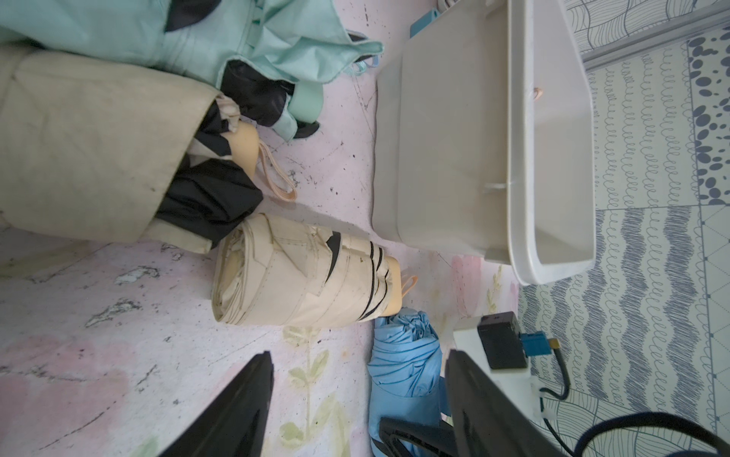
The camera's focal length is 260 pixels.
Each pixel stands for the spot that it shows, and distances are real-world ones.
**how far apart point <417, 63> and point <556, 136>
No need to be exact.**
Approx. 11 inches

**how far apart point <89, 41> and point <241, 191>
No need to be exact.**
Approx. 3 inches

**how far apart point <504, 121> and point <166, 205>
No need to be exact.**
Approx. 7 inches

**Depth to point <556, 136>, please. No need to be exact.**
Approx. 14 inches

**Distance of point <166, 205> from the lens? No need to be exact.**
Approx. 4 inches

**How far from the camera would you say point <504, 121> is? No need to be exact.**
Approx. 6 inches

